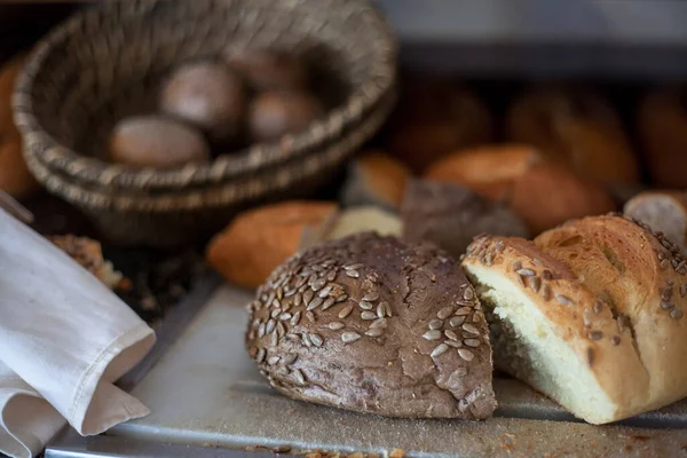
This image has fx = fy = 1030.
If you measured from the camera, would the seeded crust near (374, 331) or the woven basket rim near (199, 197) be closer? Reply in plain English. The seeded crust is closest.
Longest side of the seeded crust near (374, 331) — how long? Reply in plain English. Maybe 14.9 centimeters.
